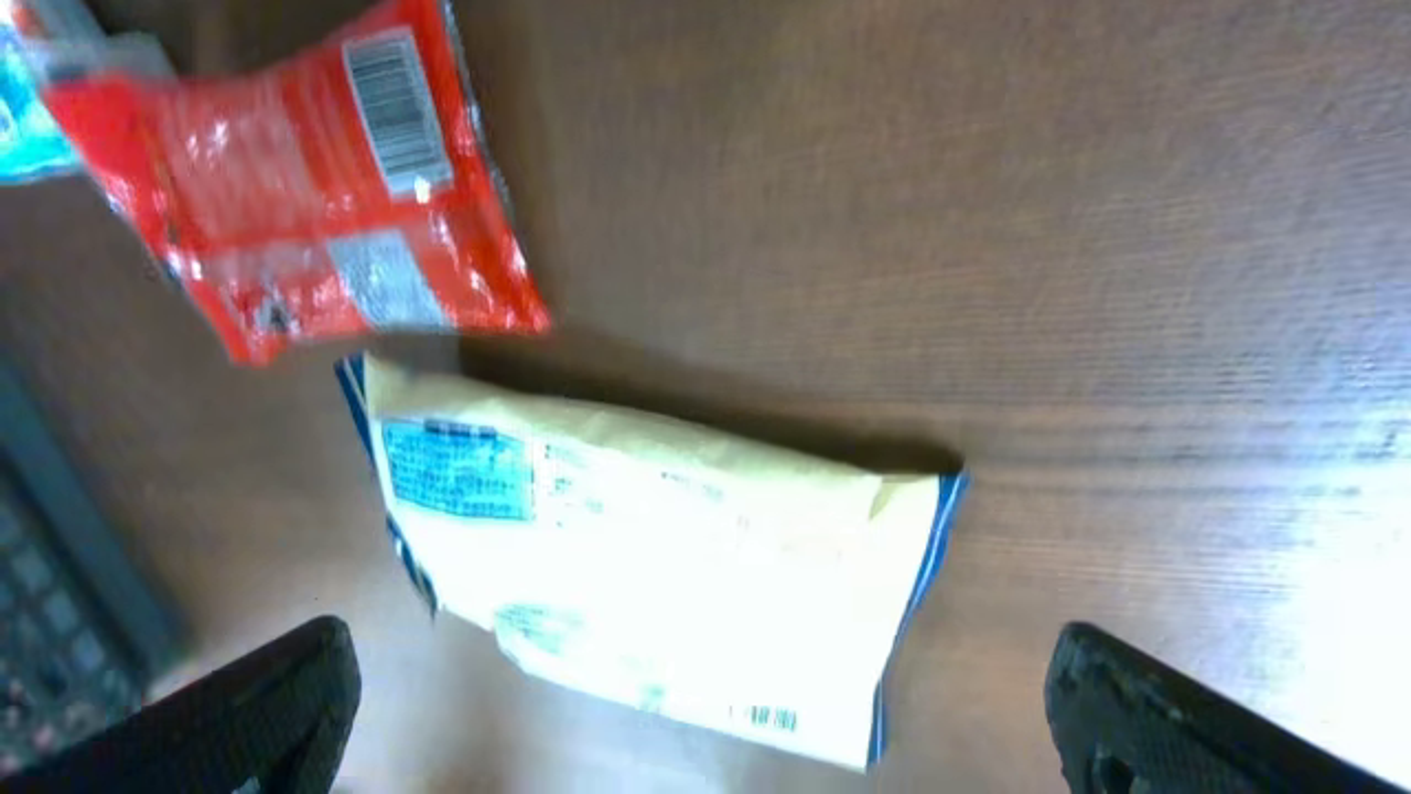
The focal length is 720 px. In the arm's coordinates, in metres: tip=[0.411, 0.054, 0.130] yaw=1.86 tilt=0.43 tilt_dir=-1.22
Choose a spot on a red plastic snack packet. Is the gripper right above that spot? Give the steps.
Red plastic snack packet: pixel (296, 177)
Going straight down, the gripper lands at: (898, 326)
Gap right in the picture ≈ -0.187 m
Gap up in the picture ≈ 0.035 m
Picture right, in the arm's axes = (cos(yaw), sin(yaw)) = (cos(1.86), sin(1.86)) = (-0.285, 0.958)
Picture up, in the arm's axes = (-sin(yaw), cos(yaw)) = (-0.958, -0.285)
Move = gap right * picture right + gap up * picture up = -0.187 * (-0.285, 0.958) + 0.035 * (-0.958, -0.285) = (0.020, -0.189) m
Goal = tip + move = (0.411, 0.054) + (0.020, -0.189) = (0.431, -0.135) m
Length of the move = sqrt(0.020^2 + (-0.189)^2) = 0.190 m
Lined up (within 0.02 m)? 0.190 >= 0.02, so no
